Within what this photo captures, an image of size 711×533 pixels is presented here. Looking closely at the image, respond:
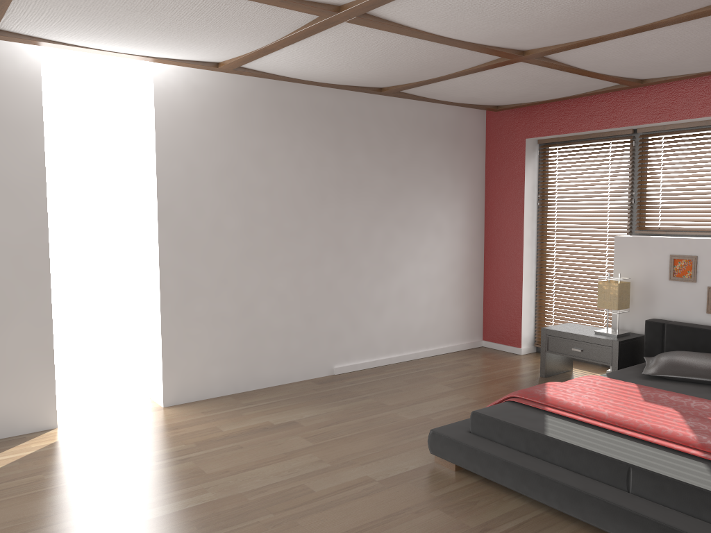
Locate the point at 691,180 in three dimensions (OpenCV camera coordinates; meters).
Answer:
(2.66, -0.68, 4.87)

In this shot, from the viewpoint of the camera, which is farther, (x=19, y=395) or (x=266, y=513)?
(x=19, y=395)

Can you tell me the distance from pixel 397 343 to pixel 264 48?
3.07m

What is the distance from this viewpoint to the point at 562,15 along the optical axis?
2.89 m

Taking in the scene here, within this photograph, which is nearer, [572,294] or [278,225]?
[278,225]

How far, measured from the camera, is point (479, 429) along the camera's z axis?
11.0ft

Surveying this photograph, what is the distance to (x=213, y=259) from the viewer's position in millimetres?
4602

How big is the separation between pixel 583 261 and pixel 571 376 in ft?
3.61

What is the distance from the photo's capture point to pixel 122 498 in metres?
3.03

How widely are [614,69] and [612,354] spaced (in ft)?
6.84

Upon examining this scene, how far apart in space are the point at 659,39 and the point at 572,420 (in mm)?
2144

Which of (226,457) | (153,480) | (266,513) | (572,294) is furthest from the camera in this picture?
(572,294)

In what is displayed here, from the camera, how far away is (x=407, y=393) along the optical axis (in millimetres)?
4785

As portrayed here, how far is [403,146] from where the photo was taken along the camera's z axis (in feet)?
18.5

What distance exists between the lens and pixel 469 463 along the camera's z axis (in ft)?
10.5

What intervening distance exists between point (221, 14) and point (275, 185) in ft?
6.57

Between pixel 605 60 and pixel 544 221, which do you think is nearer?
pixel 605 60

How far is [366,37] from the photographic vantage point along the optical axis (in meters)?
3.40

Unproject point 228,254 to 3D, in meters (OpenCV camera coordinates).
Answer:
(-0.97, -0.09, 4.67)

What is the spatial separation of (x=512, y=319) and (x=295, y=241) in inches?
96.6

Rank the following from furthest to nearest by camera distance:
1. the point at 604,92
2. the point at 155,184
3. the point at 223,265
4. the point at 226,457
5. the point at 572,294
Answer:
the point at 572,294, the point at 604,92, the point at 223,265, the point at 155,184, the point at 226,457

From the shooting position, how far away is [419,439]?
12.5 feet

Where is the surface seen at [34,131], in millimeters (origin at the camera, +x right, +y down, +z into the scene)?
(-1998, -840, 3831)
